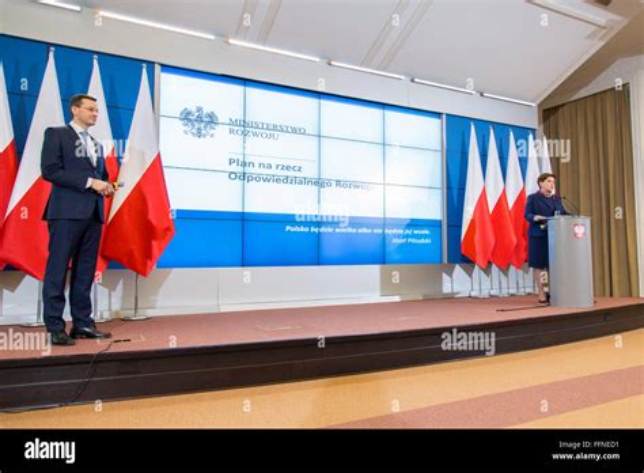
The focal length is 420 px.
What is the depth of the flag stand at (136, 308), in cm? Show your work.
Edges: (134, 273), (145, 320)
Physical span ≈ 38.4 cm
Span in pixels = √((145 − 134)² + (320 − 273)²) = 48 px
Depth = focal length × physical span / span in pixels = 420 × 38.4 / 48 = 336.0 cm
